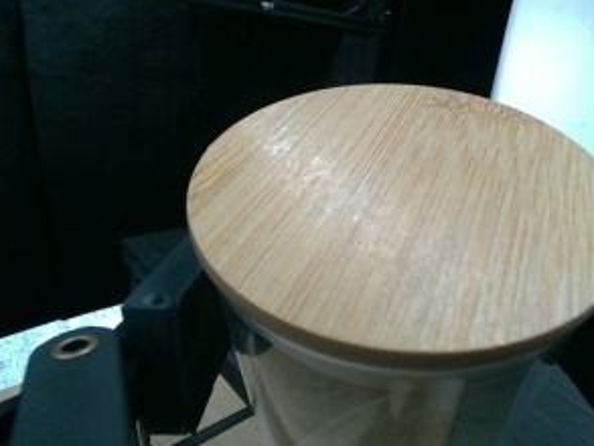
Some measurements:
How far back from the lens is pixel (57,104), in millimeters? Around 1078 millimeters
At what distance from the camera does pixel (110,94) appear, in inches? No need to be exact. Around 44 inches
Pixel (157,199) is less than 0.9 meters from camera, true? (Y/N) N
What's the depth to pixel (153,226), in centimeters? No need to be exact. Around 133 centimeters
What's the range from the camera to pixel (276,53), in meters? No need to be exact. Around 1.34 meters
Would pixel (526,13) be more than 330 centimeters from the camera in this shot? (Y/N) N
